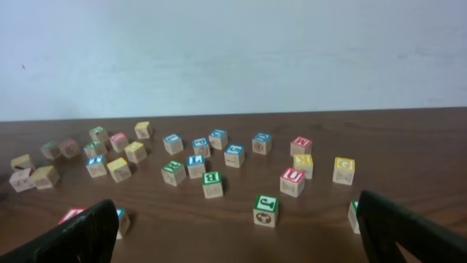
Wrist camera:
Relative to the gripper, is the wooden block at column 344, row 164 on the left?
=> no
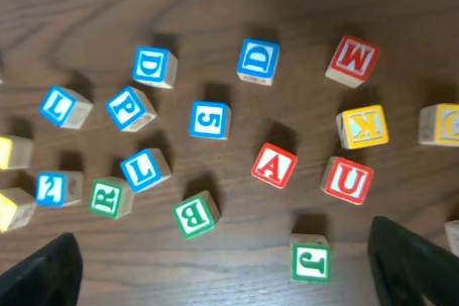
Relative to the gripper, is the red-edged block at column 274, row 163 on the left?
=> no
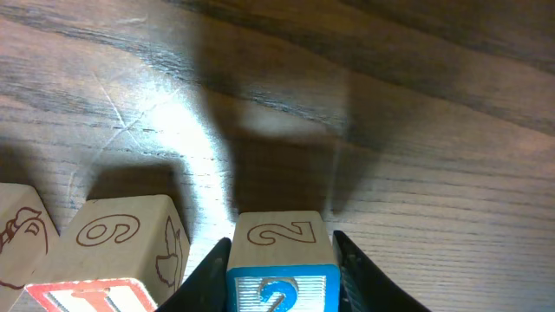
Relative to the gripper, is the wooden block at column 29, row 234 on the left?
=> yes
